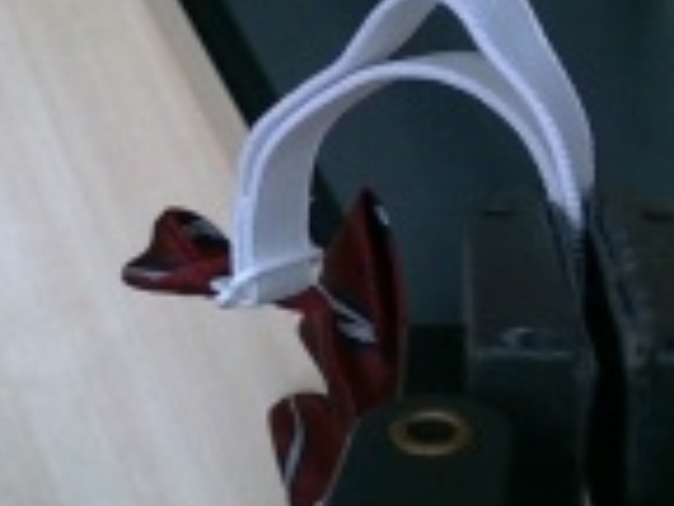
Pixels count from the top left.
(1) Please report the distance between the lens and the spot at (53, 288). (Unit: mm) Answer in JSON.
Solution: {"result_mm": 331}
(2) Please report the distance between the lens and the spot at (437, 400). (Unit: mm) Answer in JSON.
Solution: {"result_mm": 75}
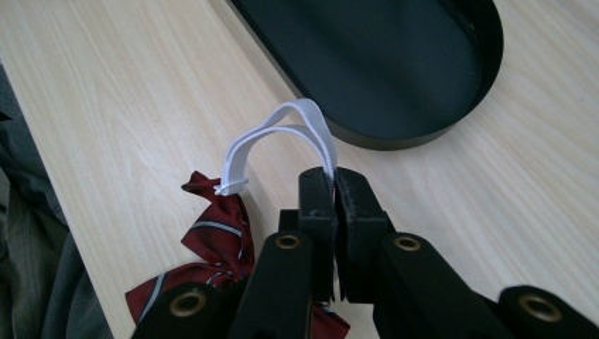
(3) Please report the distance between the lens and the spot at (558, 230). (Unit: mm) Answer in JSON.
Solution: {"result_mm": 214}
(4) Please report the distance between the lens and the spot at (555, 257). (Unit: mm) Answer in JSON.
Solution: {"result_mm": 210}
